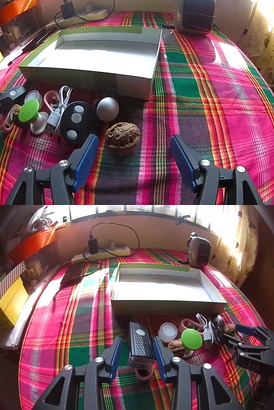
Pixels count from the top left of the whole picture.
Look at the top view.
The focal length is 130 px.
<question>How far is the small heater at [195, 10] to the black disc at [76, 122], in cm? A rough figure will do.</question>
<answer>34</answer>
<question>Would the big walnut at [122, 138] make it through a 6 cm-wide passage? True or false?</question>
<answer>true</answer>
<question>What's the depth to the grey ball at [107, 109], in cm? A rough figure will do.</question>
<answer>13</answer>
